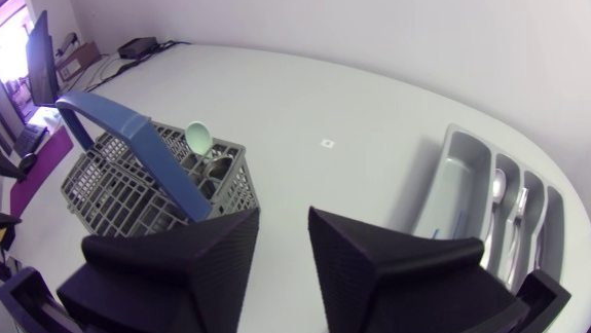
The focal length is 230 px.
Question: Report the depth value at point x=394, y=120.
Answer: approximately 391mm

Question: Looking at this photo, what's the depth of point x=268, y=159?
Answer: approximately 352mm

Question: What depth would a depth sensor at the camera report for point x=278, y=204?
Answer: approximately 304mm

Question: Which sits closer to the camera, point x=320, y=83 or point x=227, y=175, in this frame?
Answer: point x=227, y=175

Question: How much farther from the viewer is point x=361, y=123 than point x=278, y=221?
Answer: approximately 104mm

